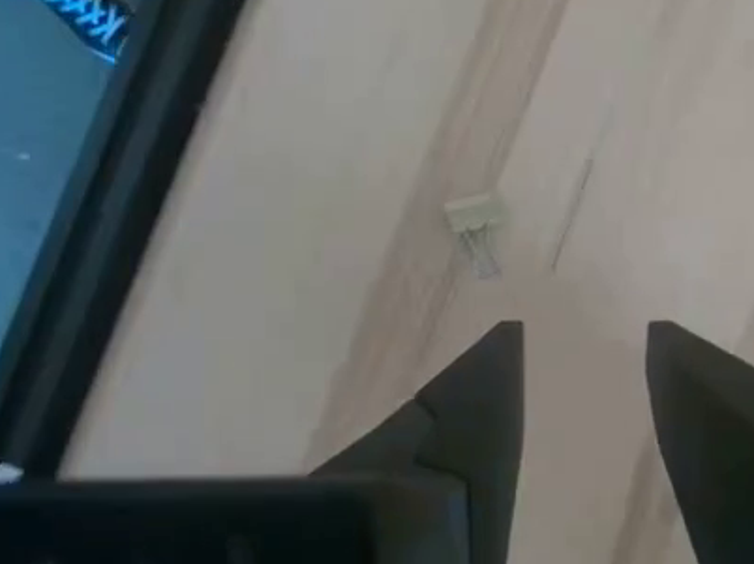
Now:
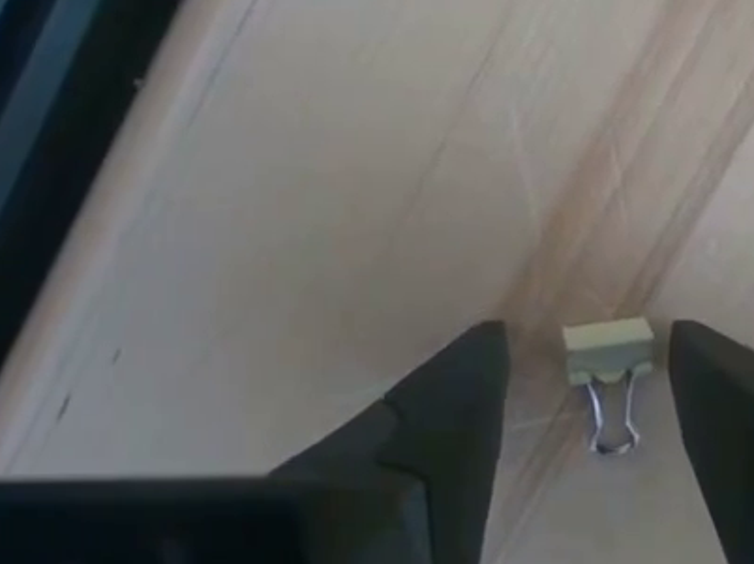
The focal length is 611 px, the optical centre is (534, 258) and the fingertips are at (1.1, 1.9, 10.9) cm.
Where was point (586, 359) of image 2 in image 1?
[461, 218]
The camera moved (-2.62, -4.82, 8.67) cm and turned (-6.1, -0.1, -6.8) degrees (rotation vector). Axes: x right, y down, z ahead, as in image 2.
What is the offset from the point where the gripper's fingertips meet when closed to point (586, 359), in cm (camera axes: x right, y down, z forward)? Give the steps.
Match in image 1: (461, 218)
Lens distortion: small
Corrected for the turn = (461, 218) rotated by (6.1, 0.1, 6.8) degrees = (470, 144)
Parallax in y = 144 - 359 = -215 px
Pixels from centre = 144 - 258 = -114 px
Depth = (focal length * move down - pixels from centre * move ahead) / parallax = (611 * (-4.82) - (-114) * 8.67) / (-215) = (-2945.02 - (-988.38)) / (-215) = -1956.64 / (-215) = 9.1 cm
Right of the camera = (x - centre x) * depth / focal length = (586 - 534) * 9.1 / 611 = 0.8 cm
Down from the camera = (y - centre y) * depth / focal length = (359 - 258) * 9.1 / 611 = 1.5 cm
Offset = (right, down, depth) - fingertips = (0.8, 1.5, 9.1) - (1.1, 1.9, 10.9) = (-0.3, -0.4, -1.8) cm
Between the fingers? yes
